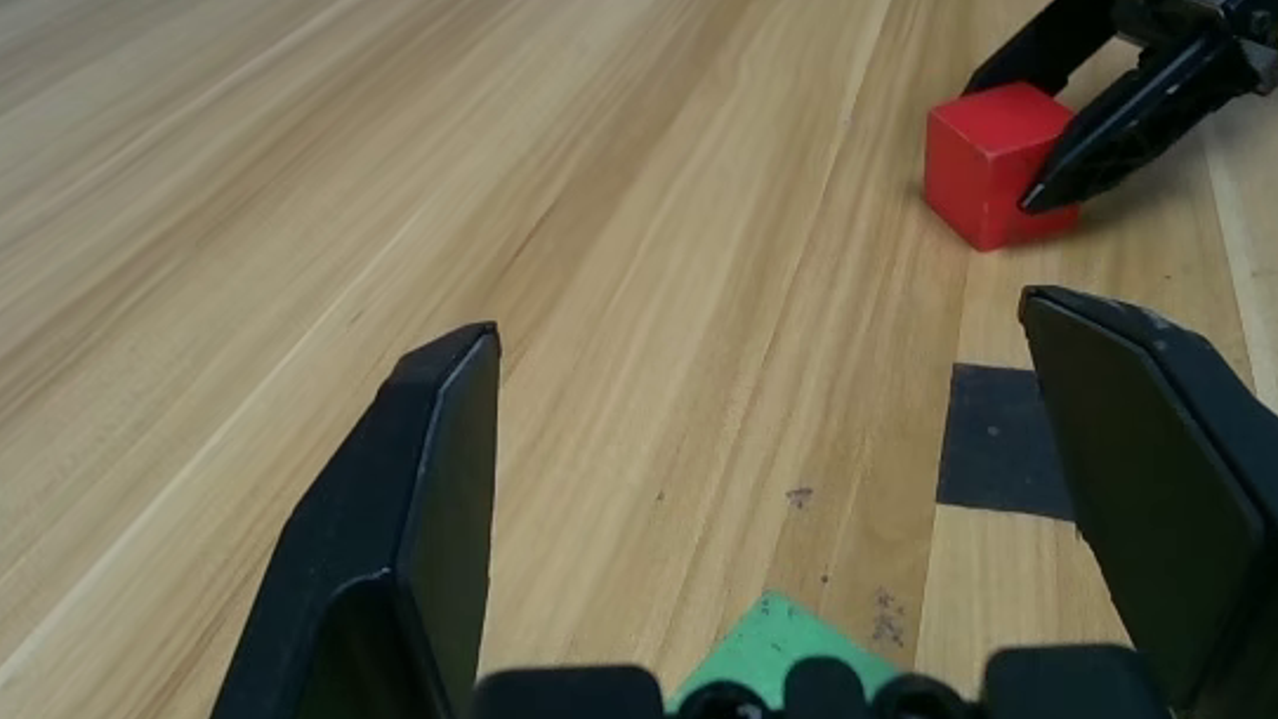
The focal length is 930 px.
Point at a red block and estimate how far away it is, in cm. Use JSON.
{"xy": [991, 140], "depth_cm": 30.5}
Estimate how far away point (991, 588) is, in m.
0.220
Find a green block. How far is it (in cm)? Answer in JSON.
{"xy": [776, 635], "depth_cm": 17.5}
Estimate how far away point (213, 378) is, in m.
0.321
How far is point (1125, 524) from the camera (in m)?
0.096
